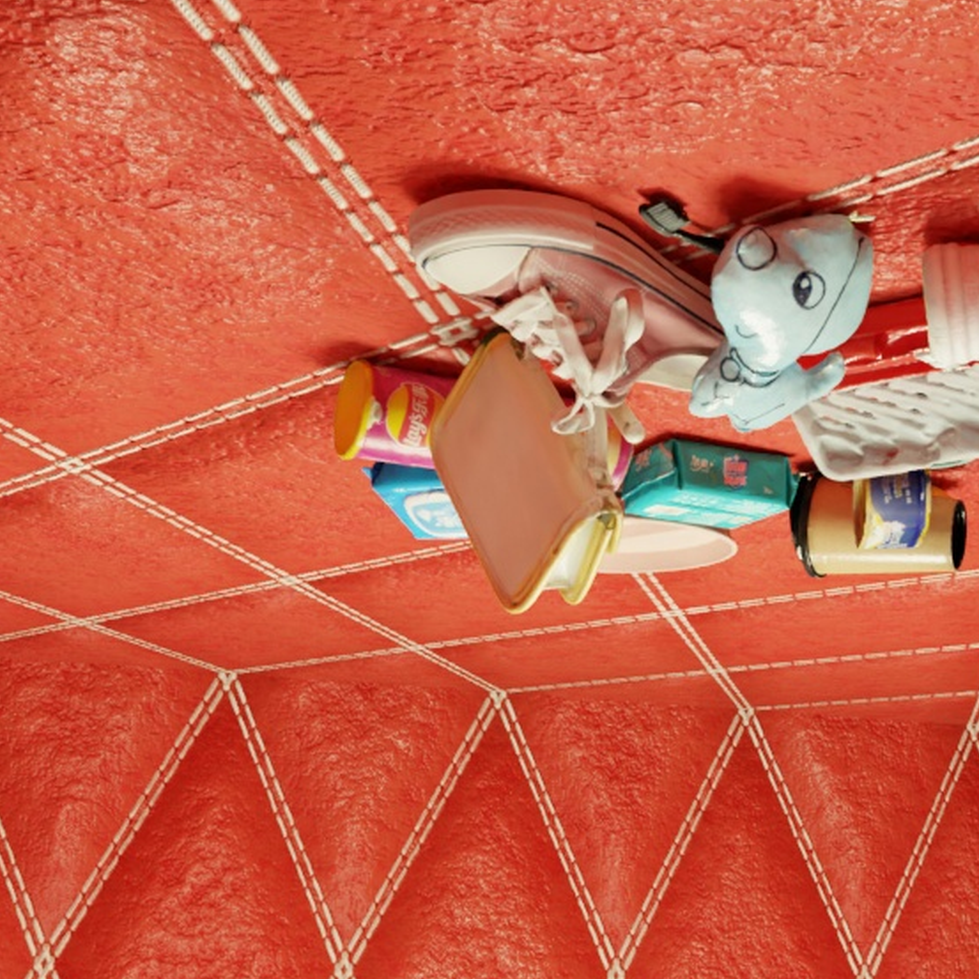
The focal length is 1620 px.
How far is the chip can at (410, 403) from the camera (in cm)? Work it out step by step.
Edges: (336, 406), (627, 459)
Real span across the line of sight ≈ 21.7 cm
Apparent span = sqrt((627 - 336)^2 + (459 - 406)^2) = 296 px
Depth = focal length * real span / apparent span = 1620 * 21.7 / 296 = 118.8 cm
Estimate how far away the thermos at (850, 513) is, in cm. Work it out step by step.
Edges: (790, 525), (966, 520)
Real span across the line of sight ≈ 14.8 cm
Apparent span = sqrt((966 - 790)^2 + (525 - 520)^2) = 176 px
Depth = focal length * real span / apparent span = 1620 * 14.8 / 176 = 136.2 cm
